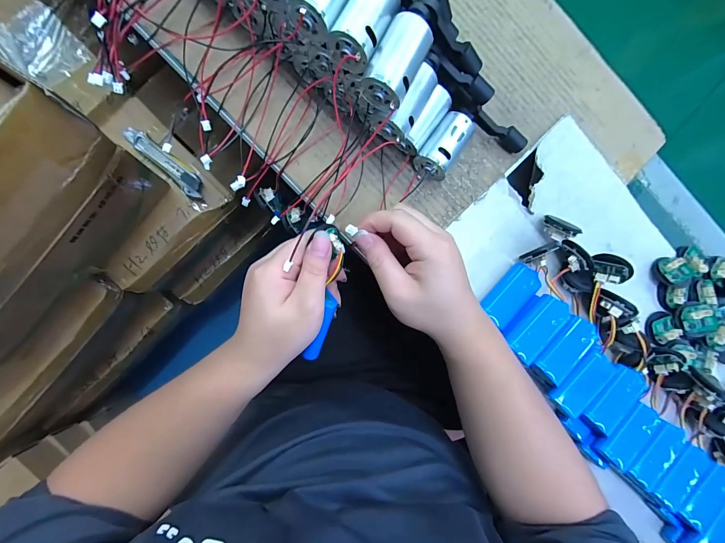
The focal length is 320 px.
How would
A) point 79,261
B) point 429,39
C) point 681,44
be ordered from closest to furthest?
point 429,39
point 79,261
point 681,44

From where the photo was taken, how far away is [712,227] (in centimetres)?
38.5

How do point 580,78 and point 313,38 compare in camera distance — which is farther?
point 580,78

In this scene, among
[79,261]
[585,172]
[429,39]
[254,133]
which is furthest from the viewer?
[79,261]

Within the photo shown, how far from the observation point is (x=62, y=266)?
1.366 feet

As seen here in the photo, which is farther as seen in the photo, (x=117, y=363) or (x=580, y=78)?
(x=117, y=363)

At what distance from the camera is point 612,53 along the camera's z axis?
0.636m

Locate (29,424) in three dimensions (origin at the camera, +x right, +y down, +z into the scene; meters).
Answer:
(-0.638, 0.294, 0.621)

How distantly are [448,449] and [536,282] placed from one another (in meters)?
0.194

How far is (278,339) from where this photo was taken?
24.9 centimetres

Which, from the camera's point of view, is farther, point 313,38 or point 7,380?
point 7,380

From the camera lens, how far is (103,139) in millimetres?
364

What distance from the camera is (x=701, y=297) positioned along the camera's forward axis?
0.368 m

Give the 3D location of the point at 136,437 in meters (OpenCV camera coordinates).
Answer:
(-0.192, 0.141, 0.275)

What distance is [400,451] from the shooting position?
1.010ft

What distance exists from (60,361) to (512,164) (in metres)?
0.715

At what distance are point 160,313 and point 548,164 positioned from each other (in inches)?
29.99

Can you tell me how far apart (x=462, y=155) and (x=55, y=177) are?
0.423 meters

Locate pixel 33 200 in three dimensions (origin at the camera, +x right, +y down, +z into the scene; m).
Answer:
(-0.332, -0.072, 0.327)

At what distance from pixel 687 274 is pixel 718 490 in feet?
0.741

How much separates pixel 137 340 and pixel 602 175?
85.9cm

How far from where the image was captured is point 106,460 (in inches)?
10.48

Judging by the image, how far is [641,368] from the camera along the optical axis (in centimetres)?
32.6
